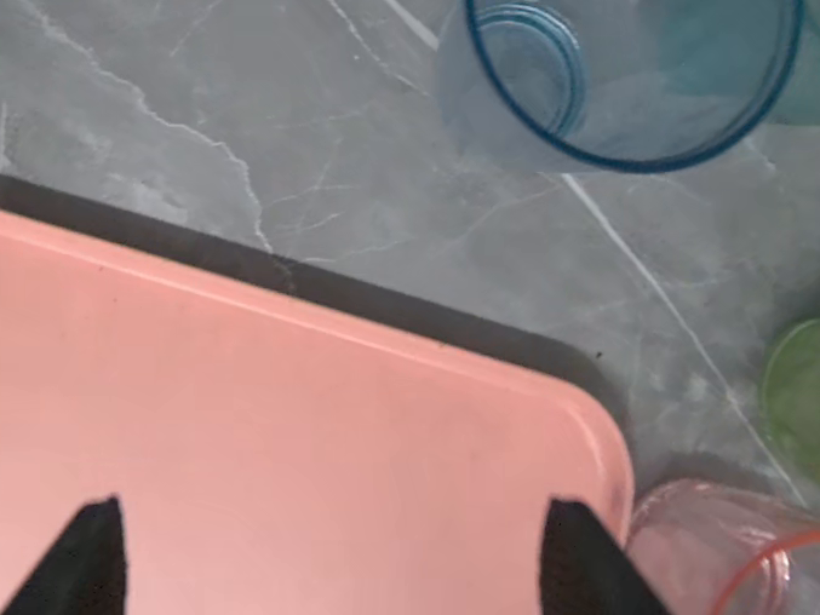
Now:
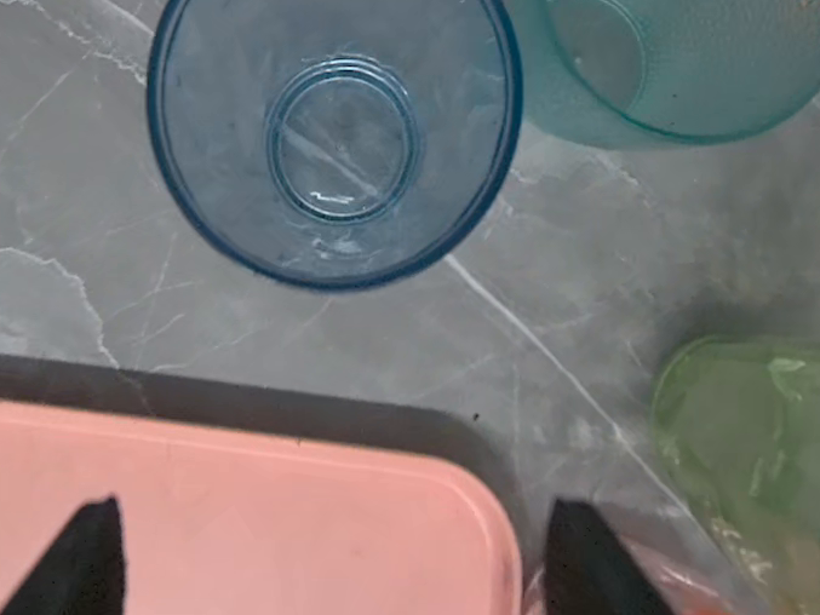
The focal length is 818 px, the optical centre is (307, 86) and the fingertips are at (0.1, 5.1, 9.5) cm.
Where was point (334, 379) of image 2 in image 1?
[471, 297]
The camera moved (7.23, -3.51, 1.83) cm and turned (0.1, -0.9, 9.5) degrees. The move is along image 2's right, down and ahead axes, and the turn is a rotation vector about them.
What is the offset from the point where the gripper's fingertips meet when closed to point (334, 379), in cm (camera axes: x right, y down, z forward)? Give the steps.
In image 1: (471, 297)
Lens distortion: small
Without the rotation = (471, 297) rotated by (-0.1, 0.9, -9.5) degrees = (517, 268)
Parallax in x = 517 − 334 = 183 px
Pixels from centre = 517 − 307 = 210 px
Depth = (focal length × move right − pixels from centre × move ahead) ÷ parallax = (818 × 7.23 − 210 × 1.83) ÷ 183 = (5914.14 − 384.3) ÷ 183 = 5529.84 ÷ 183 = 30.2 cm
Right of the camera ≈ 1.0 cm
Down from the camera ≈ 10.1 cm
From the fingertips = (right, down, depth) − fingertips = (1.0, 10.1, 30.2) − (0.1, 5.1, 9.5) = (0.9, 5.0, 20.7) cm
Between the fingers? no
